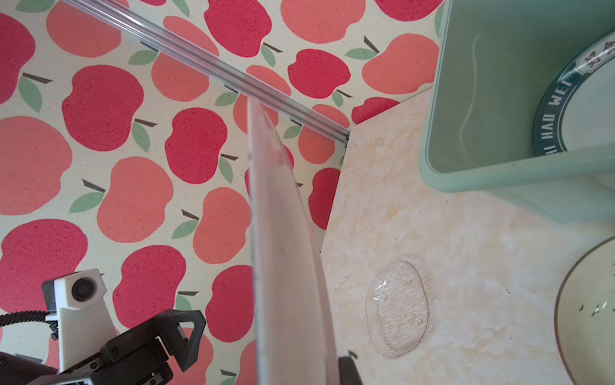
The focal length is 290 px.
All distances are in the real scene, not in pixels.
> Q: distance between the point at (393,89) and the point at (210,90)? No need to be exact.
472 mm
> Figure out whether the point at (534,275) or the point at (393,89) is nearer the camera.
the point at (534,275)
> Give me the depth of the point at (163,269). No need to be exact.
707 mm
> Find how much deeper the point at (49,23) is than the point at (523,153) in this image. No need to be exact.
322 mm
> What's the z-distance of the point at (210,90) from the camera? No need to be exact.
796 mm
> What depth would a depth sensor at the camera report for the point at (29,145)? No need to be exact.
623 mm
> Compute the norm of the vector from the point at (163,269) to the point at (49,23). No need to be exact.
546 mm
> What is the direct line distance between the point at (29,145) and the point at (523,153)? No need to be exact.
871 mm
